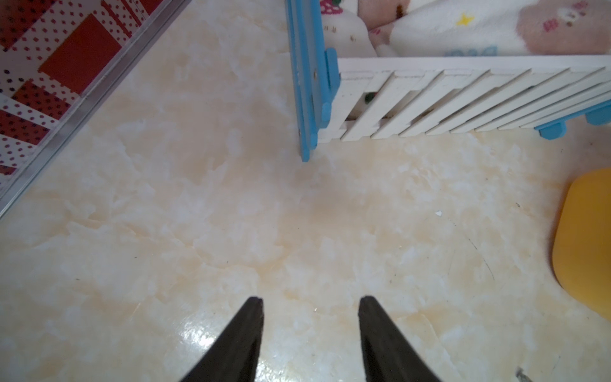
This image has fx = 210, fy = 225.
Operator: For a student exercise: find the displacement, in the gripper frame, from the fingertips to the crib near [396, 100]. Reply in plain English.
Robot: Should be 6 centimeters to the right, 7 centimeters up and 10 centimeters forward.
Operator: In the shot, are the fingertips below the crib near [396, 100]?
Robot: Yes.
